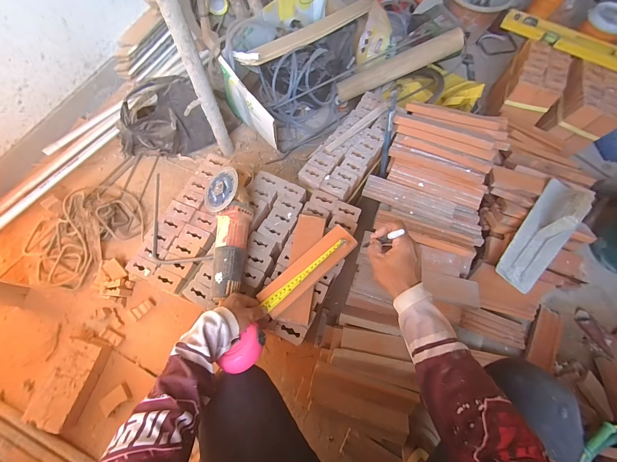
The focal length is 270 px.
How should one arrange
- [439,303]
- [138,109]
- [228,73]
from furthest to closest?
[138,109] → [228,73] → [439,303]

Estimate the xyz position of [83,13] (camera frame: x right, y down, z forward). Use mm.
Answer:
(-732, -709, 892)

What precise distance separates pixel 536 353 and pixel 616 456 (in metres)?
0.27

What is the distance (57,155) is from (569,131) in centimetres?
166.6

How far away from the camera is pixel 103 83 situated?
1.04 metres

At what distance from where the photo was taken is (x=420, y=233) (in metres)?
0.65

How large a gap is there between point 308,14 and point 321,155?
696mm

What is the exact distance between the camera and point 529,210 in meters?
0.67

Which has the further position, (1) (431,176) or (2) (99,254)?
(2) (99,254)

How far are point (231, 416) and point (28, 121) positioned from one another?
44.16 inches

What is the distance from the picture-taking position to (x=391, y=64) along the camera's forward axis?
0.93 m

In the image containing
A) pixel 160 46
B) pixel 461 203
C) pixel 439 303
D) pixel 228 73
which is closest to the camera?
pixel 439 303

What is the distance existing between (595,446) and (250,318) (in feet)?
2.15

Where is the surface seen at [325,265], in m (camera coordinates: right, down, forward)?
(0.034, 0.071, 0.557)

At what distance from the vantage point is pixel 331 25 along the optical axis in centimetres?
95.4

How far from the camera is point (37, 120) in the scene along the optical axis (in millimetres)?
911

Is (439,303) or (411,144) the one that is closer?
(439,303)

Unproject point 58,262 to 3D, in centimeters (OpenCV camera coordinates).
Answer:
(-74.1, 9.3, 81.1)

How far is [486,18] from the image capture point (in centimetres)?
111.6

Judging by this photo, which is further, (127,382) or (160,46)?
(160,46)

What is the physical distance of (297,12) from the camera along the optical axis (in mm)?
1007

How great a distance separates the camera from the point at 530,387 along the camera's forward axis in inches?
15.63

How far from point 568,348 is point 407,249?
72.8 centimetres
